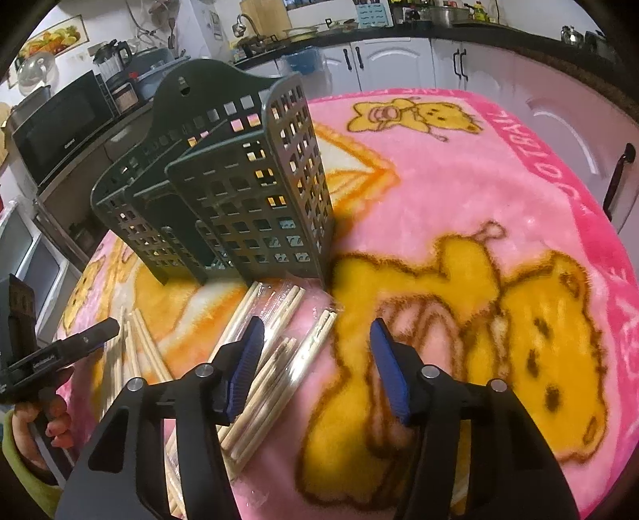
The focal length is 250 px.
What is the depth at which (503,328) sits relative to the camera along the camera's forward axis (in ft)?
0.36

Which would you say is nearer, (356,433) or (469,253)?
(356,433)

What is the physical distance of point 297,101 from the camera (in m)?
0.11

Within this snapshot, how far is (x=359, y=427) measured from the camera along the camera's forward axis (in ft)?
0.34

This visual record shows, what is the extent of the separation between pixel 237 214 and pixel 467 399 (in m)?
0.13

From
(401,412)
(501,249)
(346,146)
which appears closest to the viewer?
(401,412)

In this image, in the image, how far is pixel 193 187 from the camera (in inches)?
4.36

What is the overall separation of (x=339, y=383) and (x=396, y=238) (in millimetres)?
106

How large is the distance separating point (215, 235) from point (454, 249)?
15.7cm

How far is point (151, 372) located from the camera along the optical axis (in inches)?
5.91

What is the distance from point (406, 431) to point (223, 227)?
5.92 inches

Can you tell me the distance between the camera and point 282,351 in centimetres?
13.9

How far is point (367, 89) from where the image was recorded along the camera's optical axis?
3.385 feet

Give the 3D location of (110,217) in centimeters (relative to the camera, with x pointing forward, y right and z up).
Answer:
(14.3, -16.7, 3.7)

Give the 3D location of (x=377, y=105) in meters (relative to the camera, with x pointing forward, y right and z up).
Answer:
(0.363, 0.108, 0.280)

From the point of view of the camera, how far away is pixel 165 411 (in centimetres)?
6.2
